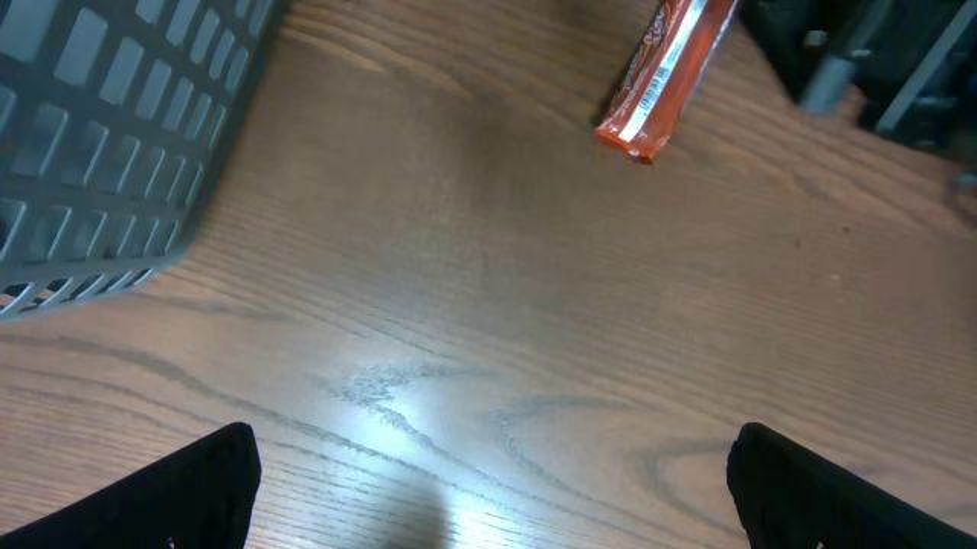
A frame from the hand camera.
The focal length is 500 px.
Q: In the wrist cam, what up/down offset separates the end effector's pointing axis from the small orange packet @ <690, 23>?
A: Up by 79 millimetres.
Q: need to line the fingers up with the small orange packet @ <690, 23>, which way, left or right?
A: Right.
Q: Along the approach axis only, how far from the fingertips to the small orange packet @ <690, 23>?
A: ~292 millimetres.
